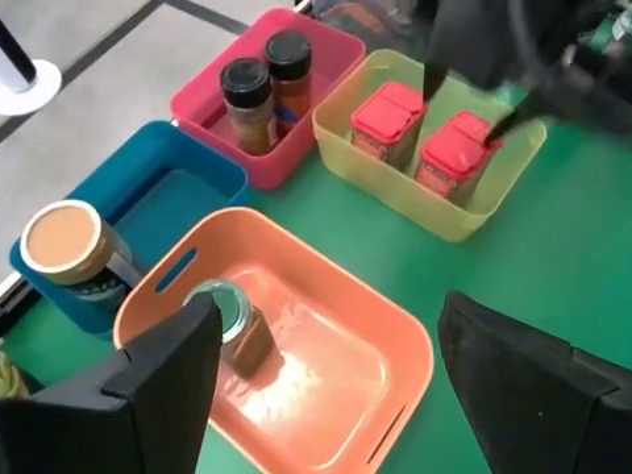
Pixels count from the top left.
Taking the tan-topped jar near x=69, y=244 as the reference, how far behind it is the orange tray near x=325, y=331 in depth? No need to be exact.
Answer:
It's 0.08 m deeper.
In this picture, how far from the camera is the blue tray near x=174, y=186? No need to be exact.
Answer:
Somewhere near 0.44 m.
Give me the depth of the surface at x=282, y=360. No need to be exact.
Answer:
Somewhere near 0.36 m.
